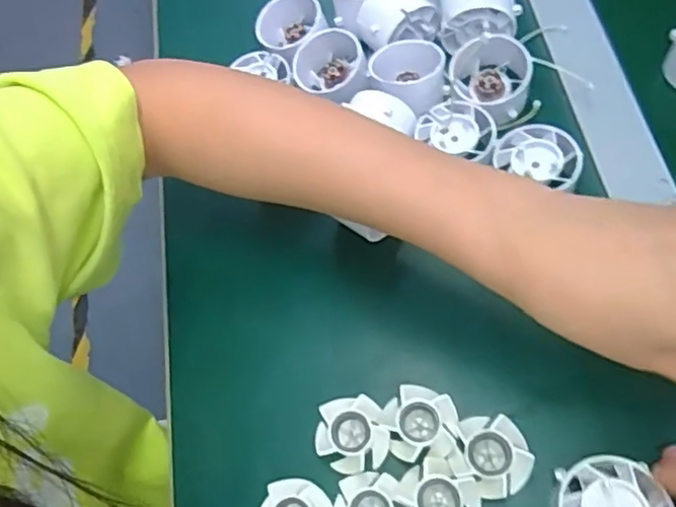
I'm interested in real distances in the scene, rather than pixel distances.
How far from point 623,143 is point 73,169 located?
0.343 meters

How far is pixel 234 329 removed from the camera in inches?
16.90

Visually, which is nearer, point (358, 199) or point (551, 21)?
point (358, 199)

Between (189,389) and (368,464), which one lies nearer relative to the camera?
(368,464)

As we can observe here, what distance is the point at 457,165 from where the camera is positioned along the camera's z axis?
0.294m

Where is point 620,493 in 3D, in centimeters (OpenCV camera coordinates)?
(13.4, 11.4, 30.6)

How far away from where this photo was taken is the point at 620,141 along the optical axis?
425mm

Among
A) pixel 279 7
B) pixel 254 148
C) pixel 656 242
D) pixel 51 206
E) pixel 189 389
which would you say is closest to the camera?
pixel 656 242

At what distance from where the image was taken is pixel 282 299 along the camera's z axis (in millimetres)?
427

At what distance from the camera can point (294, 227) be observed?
43.3 centimetres

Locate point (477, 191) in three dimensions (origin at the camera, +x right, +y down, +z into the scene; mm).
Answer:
(62, -28, 282)

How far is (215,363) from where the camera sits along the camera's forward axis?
16.71 inches

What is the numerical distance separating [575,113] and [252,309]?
0.253 metres

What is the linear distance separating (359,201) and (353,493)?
0.160 meters

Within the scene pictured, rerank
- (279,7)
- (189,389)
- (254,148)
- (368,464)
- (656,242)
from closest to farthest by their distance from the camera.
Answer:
(656,242) < (254,148) < (368,464) < (189,389) < (279,7)

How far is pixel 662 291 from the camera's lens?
0.816 ft

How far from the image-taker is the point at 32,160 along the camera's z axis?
0.889ft

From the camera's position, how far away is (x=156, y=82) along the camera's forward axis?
33.4 cm

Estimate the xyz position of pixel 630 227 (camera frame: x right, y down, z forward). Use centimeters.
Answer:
(11.8, -1.0, 26.2)

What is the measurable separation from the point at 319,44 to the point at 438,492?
30.7cm

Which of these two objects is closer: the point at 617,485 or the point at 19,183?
the point at 19,183
